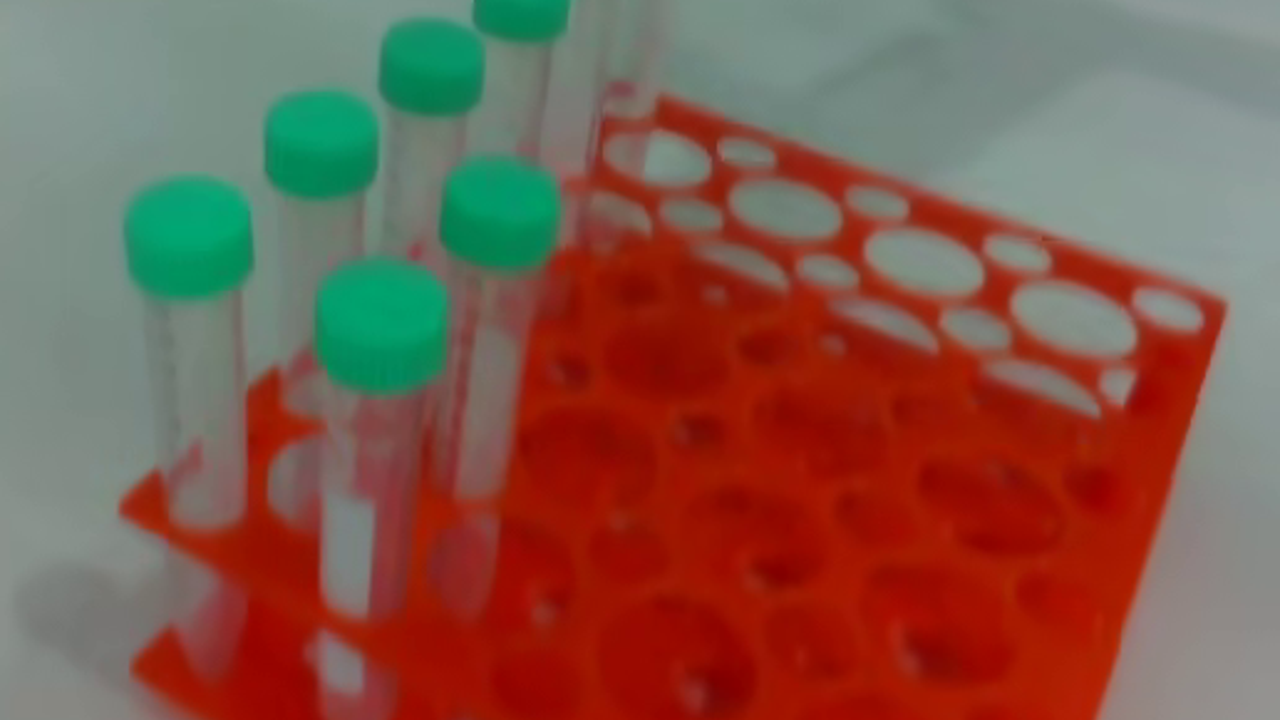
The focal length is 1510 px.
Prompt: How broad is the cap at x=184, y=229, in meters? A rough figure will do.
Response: 0.02 meters

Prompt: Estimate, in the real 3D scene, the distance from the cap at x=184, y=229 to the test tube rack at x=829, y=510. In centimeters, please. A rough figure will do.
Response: 13 centimeters

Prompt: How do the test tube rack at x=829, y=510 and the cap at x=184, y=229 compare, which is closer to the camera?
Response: The cap

